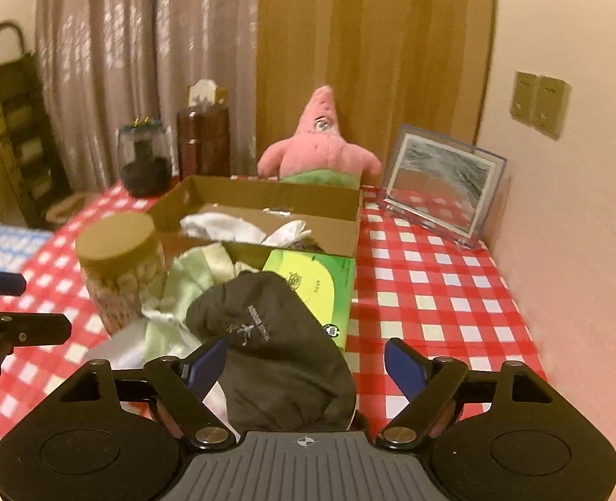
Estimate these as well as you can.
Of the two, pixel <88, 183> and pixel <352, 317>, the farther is pixel <88, 183>.
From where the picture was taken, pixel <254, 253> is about 0.40 m away.
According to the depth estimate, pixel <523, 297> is 0.40 m from the camera.
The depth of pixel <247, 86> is 1.40 m.
